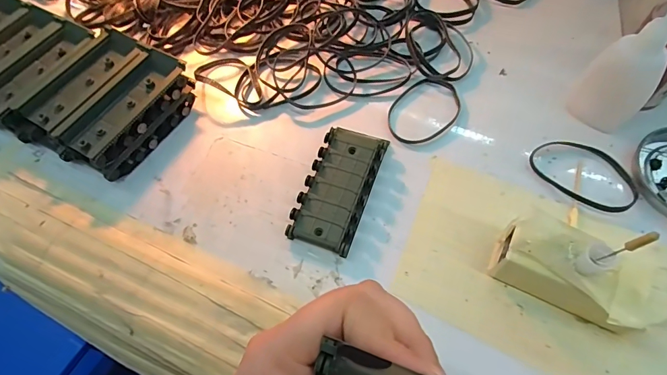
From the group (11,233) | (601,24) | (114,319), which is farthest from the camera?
(601,24)

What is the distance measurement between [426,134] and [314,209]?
0.107 metres

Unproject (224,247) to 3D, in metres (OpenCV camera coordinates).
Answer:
(-0.073, 0.040, 0.267)

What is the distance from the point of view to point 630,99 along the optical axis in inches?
10.65

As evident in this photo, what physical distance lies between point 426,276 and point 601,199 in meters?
0.132

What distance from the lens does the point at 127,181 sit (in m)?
0.296

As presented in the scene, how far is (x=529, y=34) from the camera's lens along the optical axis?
0.354 meters

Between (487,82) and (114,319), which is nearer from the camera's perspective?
(114,319)

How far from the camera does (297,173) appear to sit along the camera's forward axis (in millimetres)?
291

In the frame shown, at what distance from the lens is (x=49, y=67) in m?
0.318

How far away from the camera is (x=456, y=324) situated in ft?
0.769

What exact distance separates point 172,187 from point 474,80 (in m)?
0.252

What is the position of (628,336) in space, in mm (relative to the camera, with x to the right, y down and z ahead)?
(168, 85, 227)

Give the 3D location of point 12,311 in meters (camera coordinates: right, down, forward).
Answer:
(-0.501, 0.194, 0.620)

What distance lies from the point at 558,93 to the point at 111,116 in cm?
34.4

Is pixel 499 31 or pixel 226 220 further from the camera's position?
pixel 499 31

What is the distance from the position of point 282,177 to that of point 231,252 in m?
0.065

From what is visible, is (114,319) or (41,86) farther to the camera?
(41,86)

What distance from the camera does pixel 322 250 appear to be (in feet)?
0.858

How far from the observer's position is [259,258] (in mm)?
262

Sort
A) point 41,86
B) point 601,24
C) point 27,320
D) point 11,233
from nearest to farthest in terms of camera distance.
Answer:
1. point 11,233
2. point 41,86
3. point 601,24
4. point 27,320

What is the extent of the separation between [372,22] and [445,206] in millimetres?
171

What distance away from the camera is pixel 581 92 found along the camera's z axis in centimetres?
29.2
